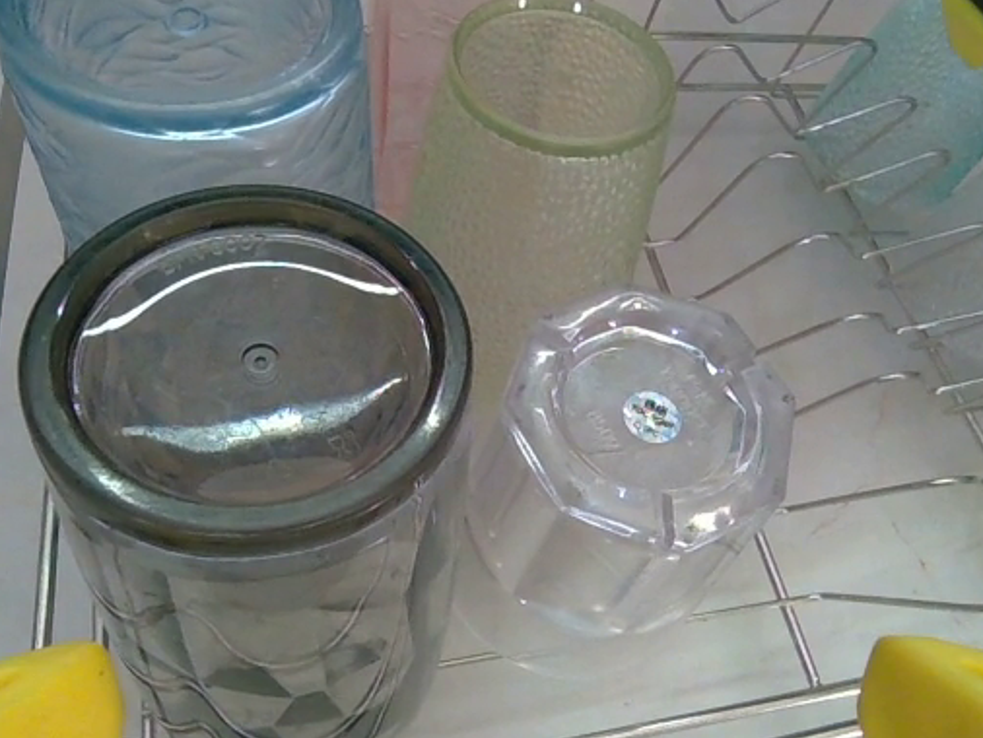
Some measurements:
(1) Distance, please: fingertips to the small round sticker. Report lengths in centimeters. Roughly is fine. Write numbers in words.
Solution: Nine centimetres.
